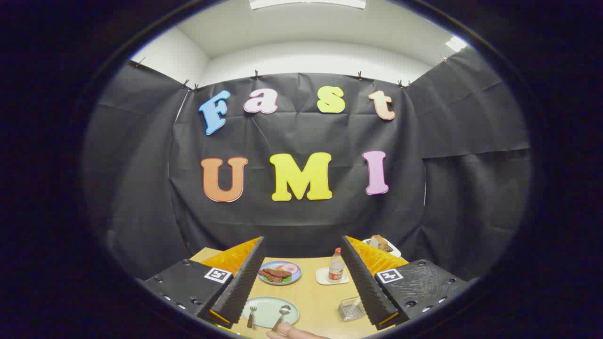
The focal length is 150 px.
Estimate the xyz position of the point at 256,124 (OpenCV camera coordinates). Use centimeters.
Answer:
(-30.5, -34.8, 86.9)

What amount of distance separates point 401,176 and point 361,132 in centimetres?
42.5

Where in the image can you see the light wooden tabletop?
[311, 291]

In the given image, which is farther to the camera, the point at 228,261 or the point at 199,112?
the point at 199,112

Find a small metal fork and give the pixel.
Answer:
(252, 309)

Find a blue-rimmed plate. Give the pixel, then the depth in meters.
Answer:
(280,273), 0.522 meters

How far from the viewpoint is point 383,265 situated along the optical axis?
0.08m

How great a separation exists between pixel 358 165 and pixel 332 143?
21.3cm

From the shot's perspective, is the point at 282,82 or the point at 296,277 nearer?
the point at 296,277

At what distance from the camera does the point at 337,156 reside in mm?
875

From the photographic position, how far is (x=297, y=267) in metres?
0.59

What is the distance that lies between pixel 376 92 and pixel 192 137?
140.1 centimetres

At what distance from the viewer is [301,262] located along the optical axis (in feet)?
2.18

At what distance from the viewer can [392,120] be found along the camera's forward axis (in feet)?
2.88

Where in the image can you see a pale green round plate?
[271, 311]

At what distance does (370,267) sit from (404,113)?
118.1 cm

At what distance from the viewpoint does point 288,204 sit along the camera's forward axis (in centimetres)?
85.2

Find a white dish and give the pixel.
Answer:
[395,252]

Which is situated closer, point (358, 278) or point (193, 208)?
point (358, 278)

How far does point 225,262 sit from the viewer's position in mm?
79

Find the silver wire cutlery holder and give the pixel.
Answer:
(351, 309)

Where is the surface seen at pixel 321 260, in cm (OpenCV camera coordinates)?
(8.5, 53.4, 67.2)

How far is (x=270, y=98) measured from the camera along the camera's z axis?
0.88 m
